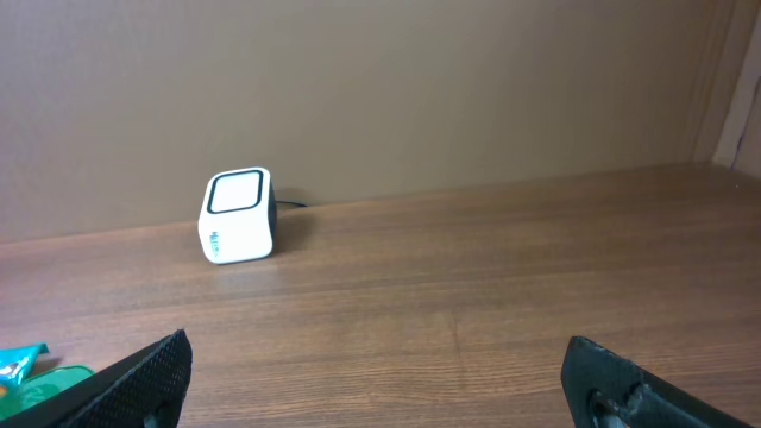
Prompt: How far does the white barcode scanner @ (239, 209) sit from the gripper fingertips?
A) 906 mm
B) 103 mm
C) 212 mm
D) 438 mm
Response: D

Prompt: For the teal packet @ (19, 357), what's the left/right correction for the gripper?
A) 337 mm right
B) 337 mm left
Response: B

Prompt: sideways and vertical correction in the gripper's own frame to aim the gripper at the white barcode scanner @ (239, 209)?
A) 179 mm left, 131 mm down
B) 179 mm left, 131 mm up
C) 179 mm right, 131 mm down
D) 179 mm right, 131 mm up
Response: A

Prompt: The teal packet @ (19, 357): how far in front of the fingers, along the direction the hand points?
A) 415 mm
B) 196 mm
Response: B

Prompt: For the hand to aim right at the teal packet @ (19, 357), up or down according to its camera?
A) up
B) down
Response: B

